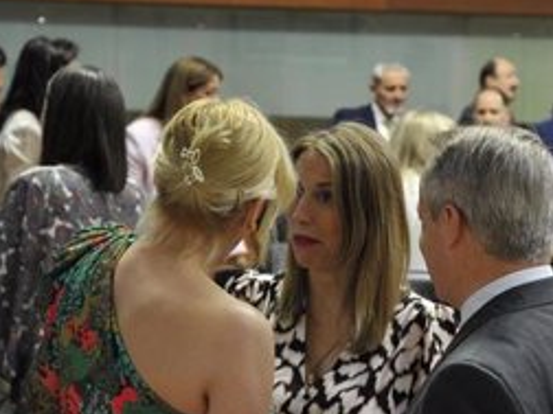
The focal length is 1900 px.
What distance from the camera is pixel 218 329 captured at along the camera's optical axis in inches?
96.1

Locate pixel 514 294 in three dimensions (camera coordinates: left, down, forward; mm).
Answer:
(-290, 106, 2296)

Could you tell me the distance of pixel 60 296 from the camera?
264 centimetres

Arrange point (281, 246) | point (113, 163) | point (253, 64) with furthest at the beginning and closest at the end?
point (253, 64)
point (281, 246)
point (113, 163)

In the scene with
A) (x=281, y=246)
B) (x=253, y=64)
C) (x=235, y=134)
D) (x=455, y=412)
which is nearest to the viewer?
(x=455, y=412)

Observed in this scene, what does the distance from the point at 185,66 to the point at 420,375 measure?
315 cm

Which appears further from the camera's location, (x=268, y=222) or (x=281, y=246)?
(x=281, y=246)

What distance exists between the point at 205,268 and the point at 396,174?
0.59 m

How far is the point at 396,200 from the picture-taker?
3.00 meters

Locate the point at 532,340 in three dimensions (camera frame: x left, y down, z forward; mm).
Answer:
(-304, 159, 2237)

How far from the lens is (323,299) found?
3001mm

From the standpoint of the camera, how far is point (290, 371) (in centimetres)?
297

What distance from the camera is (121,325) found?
2523 mm

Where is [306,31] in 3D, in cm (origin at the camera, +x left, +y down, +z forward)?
(-18, -107, 1166)

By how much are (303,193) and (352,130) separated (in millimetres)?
130

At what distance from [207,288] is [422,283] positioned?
2.57 meters

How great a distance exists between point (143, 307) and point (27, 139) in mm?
2965

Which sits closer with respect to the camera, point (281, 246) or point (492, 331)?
point (492, 331)

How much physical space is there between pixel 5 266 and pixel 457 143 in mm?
2269

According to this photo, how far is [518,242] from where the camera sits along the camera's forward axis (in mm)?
2303

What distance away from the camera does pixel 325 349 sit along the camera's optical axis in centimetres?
297

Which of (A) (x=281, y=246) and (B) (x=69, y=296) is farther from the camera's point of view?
(A) (x=281, y=246)

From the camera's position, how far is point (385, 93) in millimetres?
8929
